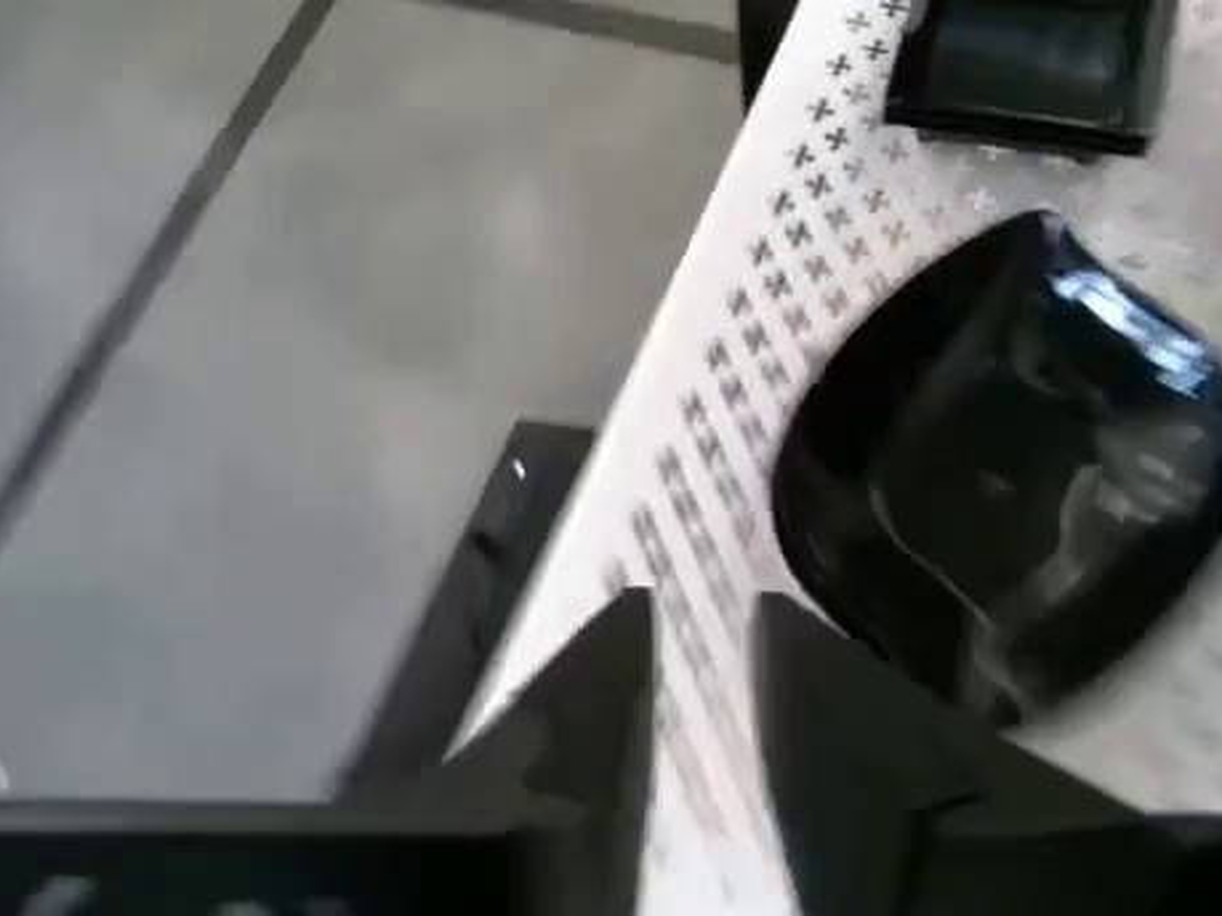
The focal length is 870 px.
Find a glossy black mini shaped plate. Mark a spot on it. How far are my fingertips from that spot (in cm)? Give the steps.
Where the fingertips would meet: at (719, 638), depth: about 11.0 cm
Glossy black mini shaped plate: at (1015, 454), depth: about 17.8 cm
Ahead = object depth - fingertip depth = 17.8 - 11.0 = 6.8 cm
Right of the fingertips: about 6.8 cm
Down from the fingertips: about -2.6 cm
Straight-line distance = sqrt(ahead^2 + right^2 + down^2) = sqrt(6.8^2 + 6.8^2 + (-2.6)^2) = 10.0 cm
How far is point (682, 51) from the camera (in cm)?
151.7
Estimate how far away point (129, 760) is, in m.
1.306
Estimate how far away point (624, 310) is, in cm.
137.6
